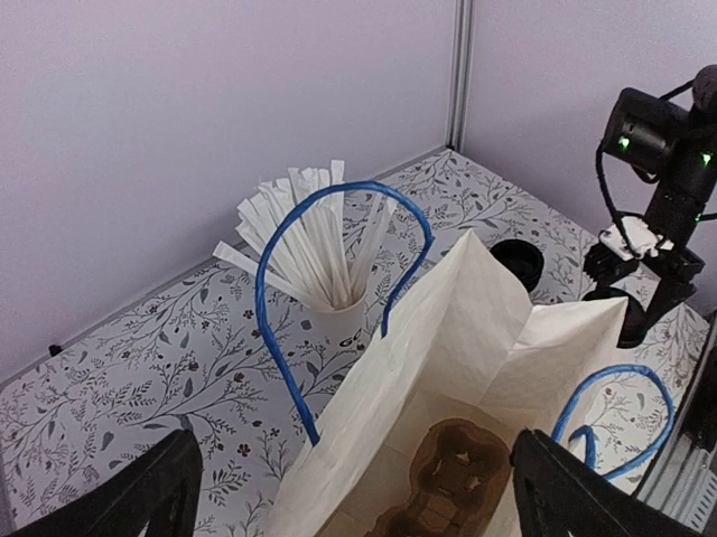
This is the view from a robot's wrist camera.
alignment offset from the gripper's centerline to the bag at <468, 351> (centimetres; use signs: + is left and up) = (-10.3, -13.0)
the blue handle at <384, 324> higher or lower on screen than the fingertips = higher
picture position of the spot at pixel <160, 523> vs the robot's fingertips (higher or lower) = lower
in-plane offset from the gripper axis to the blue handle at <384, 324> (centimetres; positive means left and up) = (-1.6, -4.0)
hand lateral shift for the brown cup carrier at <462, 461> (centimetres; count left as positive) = -12.3
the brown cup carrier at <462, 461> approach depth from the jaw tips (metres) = 0.192
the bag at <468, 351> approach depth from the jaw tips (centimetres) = 20.5
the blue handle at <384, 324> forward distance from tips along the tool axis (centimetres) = 12.1
